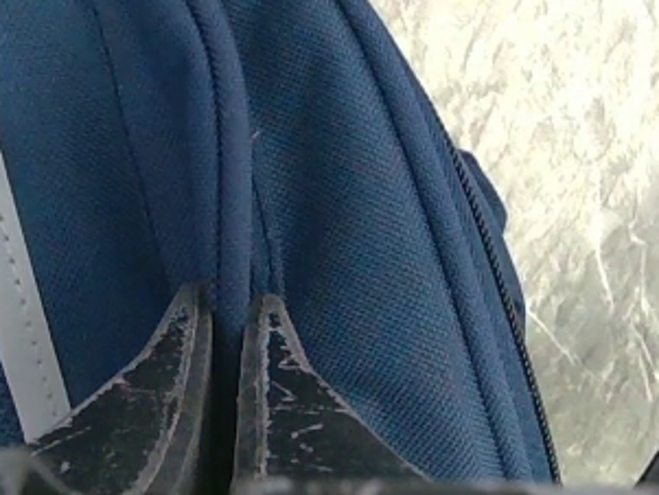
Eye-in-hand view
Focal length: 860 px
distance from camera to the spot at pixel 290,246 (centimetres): 15.2
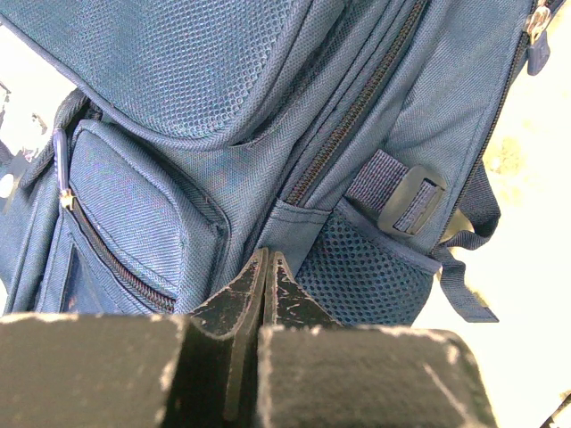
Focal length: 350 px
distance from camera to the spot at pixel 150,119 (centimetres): 12.9
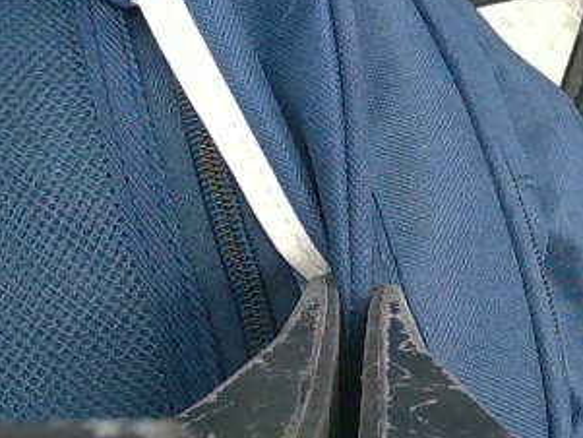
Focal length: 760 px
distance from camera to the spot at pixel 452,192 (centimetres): 16.7
